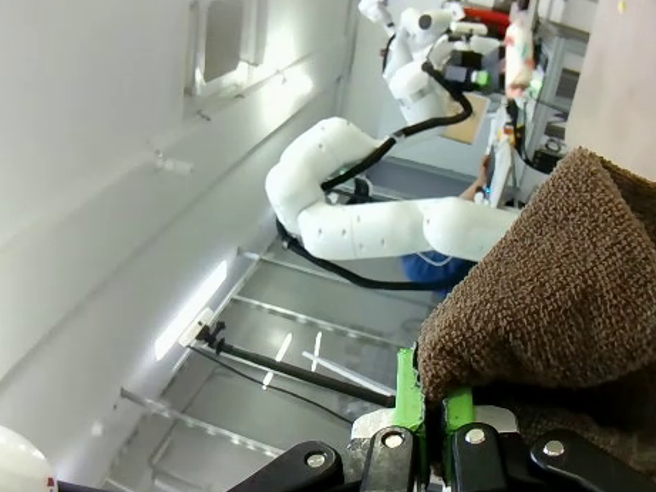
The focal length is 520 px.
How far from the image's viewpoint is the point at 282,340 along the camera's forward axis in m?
3.781

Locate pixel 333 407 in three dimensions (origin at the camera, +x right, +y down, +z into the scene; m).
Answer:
(0.037, 1.071, 3.333)

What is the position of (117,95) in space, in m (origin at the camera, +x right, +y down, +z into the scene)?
(-0.957, -0.674, 2.158)

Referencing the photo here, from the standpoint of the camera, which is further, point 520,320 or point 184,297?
point 184,297

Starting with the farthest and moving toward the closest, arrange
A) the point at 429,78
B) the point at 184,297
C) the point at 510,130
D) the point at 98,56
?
the point at 184,297 → the point at 510,130 → the point at 98,56 → the point at 429,78

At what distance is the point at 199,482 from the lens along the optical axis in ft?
8.983

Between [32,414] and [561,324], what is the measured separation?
2.529m

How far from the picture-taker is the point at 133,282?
8.922 feet

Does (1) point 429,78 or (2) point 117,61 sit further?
(2) point 117,61

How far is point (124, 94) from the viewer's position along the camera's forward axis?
7.244 feet

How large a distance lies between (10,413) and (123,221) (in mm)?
1100

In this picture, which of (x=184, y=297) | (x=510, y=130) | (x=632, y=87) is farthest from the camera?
(x=184, y=297)

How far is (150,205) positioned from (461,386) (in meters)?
2.784

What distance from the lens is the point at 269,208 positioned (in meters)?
4.603

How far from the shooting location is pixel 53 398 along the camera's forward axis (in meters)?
2.209

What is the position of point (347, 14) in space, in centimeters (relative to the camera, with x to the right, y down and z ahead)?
(20.9, -244.0, 511.7)

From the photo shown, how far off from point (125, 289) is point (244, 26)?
179.6 centimetres

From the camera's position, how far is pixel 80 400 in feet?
8.019

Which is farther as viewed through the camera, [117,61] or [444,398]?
[117,61]

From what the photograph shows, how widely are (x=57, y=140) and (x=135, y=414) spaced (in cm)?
186.7

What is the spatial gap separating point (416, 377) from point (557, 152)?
7.848ft

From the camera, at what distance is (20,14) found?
1461 mm

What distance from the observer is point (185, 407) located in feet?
10.374
